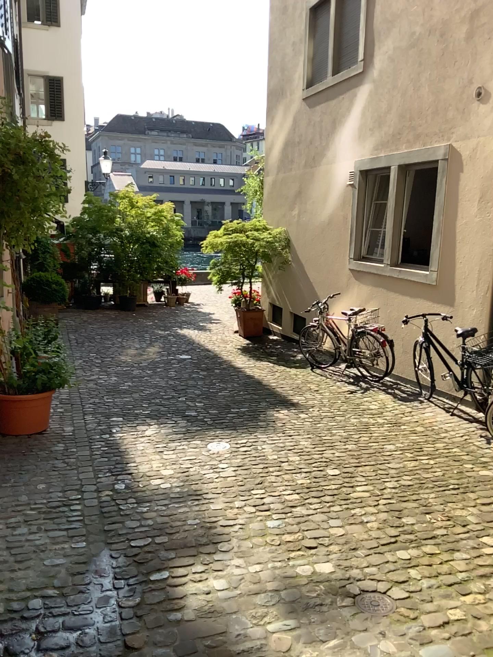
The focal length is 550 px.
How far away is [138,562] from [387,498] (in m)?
1.69

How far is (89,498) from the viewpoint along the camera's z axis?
11.5ft

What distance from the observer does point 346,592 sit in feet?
8.56

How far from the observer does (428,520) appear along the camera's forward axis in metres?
3.31

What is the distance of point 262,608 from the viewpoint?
2.49m

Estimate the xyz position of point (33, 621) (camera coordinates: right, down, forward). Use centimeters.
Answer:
(-92, 127, 235)

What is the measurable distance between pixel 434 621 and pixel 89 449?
284 cm

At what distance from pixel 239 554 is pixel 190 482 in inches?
37.9

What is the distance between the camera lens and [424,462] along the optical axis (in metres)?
4.24

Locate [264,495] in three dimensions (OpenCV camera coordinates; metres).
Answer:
(0.11, 1.12, 3.63)

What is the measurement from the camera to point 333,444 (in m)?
4.60

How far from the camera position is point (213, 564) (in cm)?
281

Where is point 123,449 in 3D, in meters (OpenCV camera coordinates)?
(-0.99, 0.98, 4.35)

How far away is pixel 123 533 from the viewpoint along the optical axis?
10.1ft

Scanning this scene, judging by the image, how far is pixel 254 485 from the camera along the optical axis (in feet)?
12.4
